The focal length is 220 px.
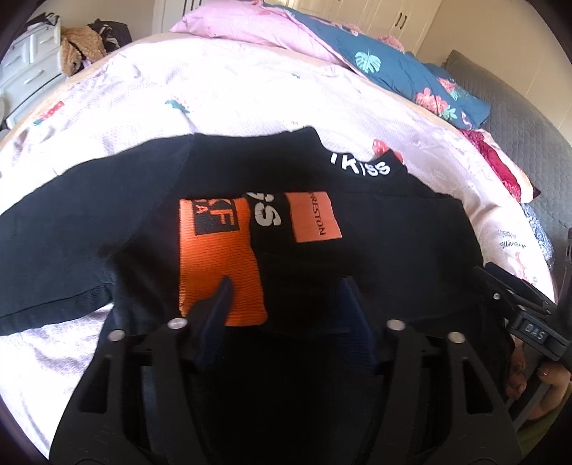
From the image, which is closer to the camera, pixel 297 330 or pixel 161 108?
pixel 297 330

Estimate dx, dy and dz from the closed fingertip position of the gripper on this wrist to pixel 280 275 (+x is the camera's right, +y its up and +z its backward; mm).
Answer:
(-3, 4, -8)

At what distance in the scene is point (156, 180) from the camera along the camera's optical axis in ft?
0.487

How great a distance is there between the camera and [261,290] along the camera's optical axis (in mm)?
127

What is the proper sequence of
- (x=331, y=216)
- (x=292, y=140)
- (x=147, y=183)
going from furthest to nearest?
(x=292, y=140) > (x=331, y=216) > (x=147, y=183)

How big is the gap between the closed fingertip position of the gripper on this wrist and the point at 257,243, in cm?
3.5

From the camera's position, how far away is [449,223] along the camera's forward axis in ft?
0.760

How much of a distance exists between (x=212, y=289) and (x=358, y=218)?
0.442 ft

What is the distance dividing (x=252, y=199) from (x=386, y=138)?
0.305m

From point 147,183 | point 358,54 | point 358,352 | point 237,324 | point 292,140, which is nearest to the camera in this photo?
point 358,352

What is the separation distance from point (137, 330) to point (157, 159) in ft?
0.450

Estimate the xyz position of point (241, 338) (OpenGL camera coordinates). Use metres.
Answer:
(-0.025, -0.062, -0.111)

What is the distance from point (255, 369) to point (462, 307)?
207 mm

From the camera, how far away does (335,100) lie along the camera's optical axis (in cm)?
37.0

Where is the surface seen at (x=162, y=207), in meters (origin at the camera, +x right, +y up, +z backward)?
(-0.087, 0.014, -0.138)

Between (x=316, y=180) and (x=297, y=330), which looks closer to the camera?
(x=297, y=330)

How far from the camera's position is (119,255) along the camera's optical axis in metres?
0.100

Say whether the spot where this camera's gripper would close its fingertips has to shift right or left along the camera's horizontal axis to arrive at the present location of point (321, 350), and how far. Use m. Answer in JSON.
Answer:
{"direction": "right", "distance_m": 0.022}

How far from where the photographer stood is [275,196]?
0.572 ft

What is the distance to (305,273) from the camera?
0.145 meters

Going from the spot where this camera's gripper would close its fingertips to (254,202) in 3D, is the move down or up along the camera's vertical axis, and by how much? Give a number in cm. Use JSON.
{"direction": "up", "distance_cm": 5.4}

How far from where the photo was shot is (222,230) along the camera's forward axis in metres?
0.142

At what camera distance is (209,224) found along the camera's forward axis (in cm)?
14.0

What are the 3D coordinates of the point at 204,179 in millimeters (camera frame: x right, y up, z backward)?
(-64, 38, -163)

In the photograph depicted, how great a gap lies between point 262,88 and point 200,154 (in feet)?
0.717

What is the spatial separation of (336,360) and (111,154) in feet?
0.845
